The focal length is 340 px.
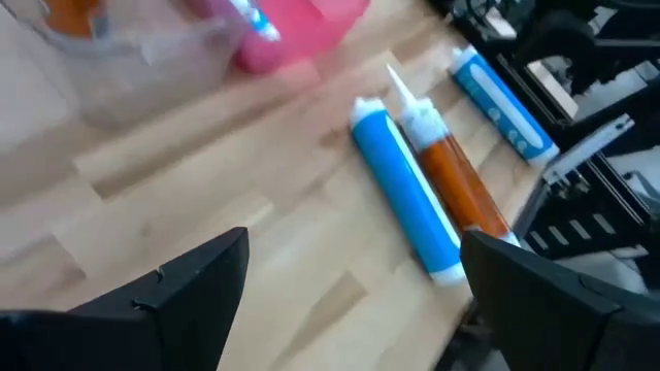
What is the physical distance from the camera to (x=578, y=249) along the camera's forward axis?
2.271ft

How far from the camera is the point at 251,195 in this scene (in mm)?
332

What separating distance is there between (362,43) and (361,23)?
0.043 meters

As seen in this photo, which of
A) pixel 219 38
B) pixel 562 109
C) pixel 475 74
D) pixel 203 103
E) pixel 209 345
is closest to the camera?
pixel 209 345

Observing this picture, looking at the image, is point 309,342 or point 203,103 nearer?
point 309,342

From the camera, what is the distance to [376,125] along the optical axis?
38.2cm

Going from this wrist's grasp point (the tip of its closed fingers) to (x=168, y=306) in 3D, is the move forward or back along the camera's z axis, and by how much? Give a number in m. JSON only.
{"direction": "back", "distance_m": 0.048}

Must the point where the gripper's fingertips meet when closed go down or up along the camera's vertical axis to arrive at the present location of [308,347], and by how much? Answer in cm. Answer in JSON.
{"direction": "down", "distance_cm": 12.5}

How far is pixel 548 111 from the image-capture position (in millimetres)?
631

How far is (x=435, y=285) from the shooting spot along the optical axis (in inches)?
15.25

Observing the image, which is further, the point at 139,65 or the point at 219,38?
the point at 219,38

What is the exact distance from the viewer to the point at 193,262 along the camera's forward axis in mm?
78

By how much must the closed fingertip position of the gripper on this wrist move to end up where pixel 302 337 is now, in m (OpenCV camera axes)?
(-0.037, 0.116, 0.193)

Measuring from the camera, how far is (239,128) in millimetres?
353

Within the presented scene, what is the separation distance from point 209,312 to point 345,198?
11.97 inches

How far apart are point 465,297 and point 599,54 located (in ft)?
1.464

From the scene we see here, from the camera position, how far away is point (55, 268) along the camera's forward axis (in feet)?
0.797

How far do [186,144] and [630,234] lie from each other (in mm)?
766

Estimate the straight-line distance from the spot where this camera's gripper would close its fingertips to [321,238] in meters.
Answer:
0.241

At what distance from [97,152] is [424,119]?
1.153 feet

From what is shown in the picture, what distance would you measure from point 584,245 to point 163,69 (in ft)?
2.632

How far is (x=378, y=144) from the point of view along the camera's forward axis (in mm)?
379

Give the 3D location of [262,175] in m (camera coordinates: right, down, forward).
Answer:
(-0.072, -0.013, 0.344)

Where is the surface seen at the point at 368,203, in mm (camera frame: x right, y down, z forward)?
(42, 17, 390)

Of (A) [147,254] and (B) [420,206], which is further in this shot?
(B) [420,206]

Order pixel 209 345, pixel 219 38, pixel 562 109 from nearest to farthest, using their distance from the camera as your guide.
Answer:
pixel 209 345
pixel 219 38
pixel 562 109

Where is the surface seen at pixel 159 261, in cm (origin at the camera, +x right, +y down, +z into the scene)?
(-14.3, 6.0, 27.4)
